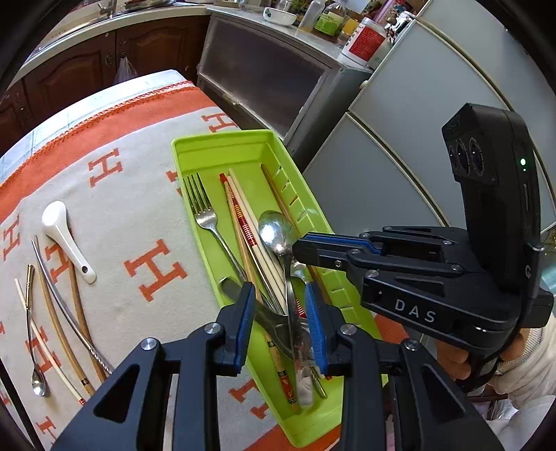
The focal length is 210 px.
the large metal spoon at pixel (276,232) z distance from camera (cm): 20.8
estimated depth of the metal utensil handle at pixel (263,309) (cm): 17.9
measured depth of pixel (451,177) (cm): 35.2
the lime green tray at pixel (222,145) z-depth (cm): 21.4
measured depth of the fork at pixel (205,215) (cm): 20.1
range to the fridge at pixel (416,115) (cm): 33.7
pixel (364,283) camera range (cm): 9.5
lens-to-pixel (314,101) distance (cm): 48.0
